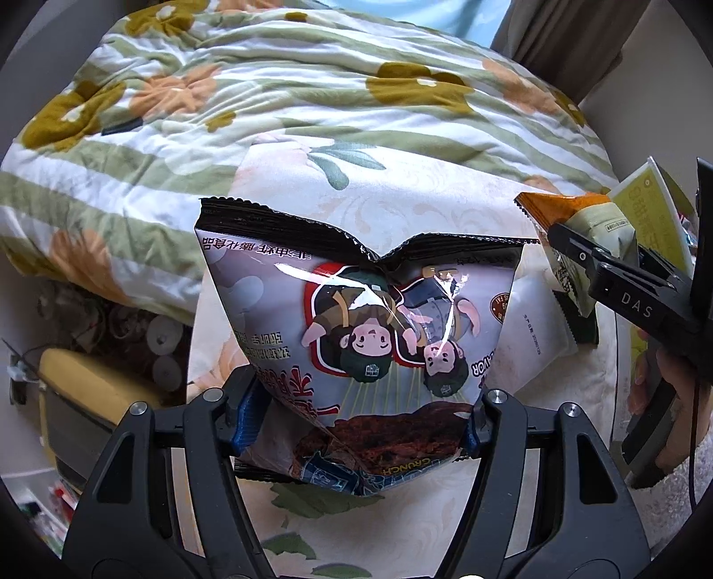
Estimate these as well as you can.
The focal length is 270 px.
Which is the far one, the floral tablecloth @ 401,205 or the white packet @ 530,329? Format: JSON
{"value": "floral tablecloth"}
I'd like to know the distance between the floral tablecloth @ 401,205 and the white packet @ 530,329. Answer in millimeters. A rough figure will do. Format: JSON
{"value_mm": 136}
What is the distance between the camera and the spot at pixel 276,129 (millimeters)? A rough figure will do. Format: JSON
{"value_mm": 470}
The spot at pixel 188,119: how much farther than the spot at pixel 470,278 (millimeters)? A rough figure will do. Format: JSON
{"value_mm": 376}
